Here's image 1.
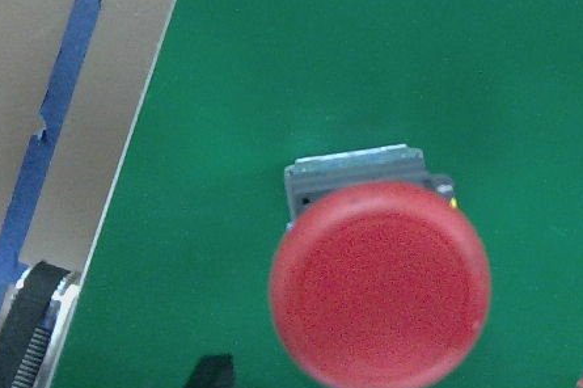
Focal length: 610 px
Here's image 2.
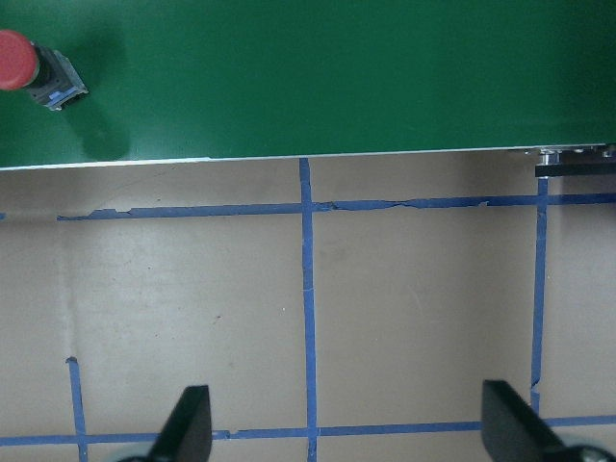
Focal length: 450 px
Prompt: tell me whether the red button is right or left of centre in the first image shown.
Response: right

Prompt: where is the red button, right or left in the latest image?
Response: left

